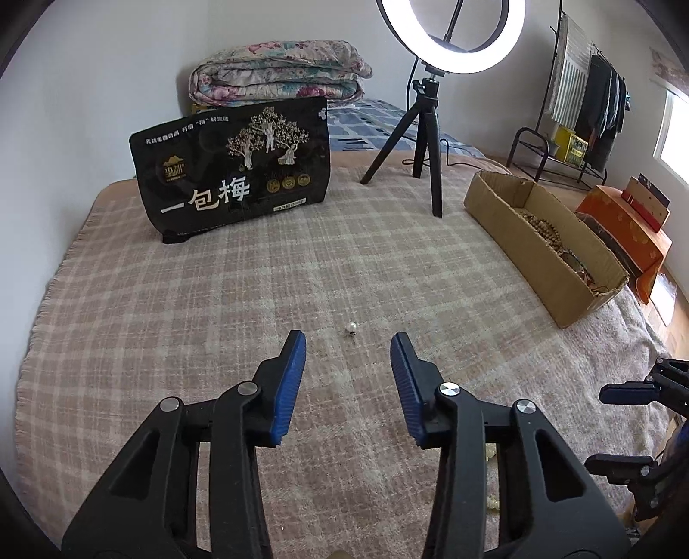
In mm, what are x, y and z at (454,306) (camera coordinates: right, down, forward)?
(106, 34, 243)

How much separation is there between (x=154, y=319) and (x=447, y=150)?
77.4cm

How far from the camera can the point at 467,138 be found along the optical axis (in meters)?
1.73

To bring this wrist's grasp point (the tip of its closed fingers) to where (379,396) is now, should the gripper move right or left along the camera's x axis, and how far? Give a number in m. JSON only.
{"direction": "right", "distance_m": 0.025}

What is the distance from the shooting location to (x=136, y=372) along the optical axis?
15.9 centimetres

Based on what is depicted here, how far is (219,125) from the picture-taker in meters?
0.23

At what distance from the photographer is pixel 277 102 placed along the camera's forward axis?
0.24m

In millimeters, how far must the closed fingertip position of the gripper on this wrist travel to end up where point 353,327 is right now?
86

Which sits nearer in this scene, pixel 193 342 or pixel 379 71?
pixel 193 342

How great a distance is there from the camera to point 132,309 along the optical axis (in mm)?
200

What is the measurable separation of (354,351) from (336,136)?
64.3 centimetres

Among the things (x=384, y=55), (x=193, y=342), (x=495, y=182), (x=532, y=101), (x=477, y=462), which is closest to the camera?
(x=477, y=462)

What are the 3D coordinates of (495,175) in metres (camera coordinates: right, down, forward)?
(0.245, -0.158, 0.364)

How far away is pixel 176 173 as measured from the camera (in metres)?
0.24

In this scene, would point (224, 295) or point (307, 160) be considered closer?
point (224, 295)

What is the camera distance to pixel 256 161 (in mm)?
281

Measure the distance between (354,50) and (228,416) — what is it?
1.18 metres

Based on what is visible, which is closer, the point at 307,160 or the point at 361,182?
the point at 307,160

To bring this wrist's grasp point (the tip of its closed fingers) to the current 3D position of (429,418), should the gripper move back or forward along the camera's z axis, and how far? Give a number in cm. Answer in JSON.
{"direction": "back", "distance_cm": 6.2}

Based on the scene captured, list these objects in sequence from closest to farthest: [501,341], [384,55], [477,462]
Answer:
[477,462]
[501,341]
[384,55]

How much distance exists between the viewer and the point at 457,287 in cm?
26.3

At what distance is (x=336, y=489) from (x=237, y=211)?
302 millimetres

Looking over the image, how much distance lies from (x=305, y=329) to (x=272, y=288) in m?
0.05

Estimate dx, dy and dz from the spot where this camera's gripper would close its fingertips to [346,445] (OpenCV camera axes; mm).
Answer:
(1, 81, 20)

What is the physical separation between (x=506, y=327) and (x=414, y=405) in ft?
0.68

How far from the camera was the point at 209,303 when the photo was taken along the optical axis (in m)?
0.22

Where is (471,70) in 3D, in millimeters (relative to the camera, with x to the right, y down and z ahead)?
(180, -288, 265)
